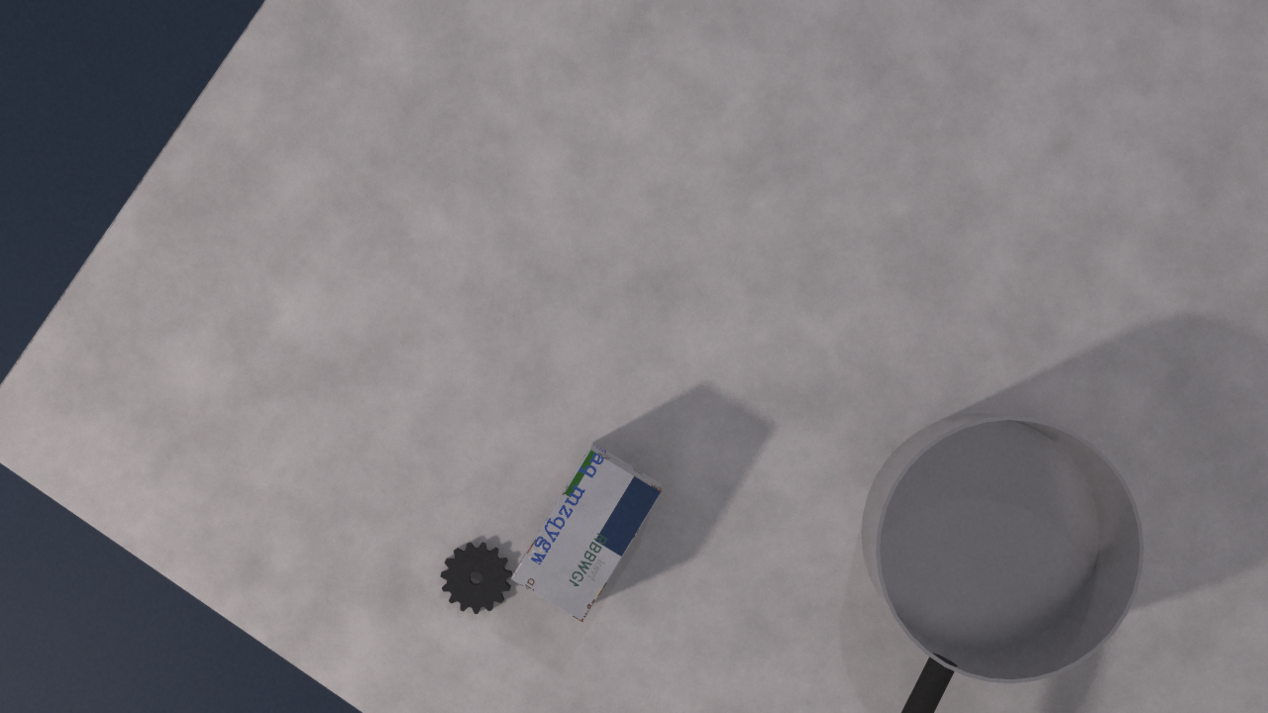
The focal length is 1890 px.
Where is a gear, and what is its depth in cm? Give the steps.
Position in the image: (467, 586)
Opposite edges: (442, 577), (508, 577)
Span in pixels = 508 − 442 = 66 px
True span ≈ 5.3 cm
Distance from the camera = focal length × true span / span in pixels = 1890 × 5.3 / 66 = 151.8 cm
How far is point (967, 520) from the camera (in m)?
1.518
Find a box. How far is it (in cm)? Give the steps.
Position in the image: (587, 532)
Opposite edges: (546, 599), (628, 465)
Span in pixels = √((628 − 546)² + (599 − 465)²) = 157 px
True span ≈ 12.1 cm
Distance from the camera = focal length × true span / span in pixels = 1890 × 12.1 / 157 = 145.7 cm
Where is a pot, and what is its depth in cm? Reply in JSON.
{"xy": [1001, 549], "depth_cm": 151.9}
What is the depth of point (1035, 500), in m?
1.518
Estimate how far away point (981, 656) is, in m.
1.494
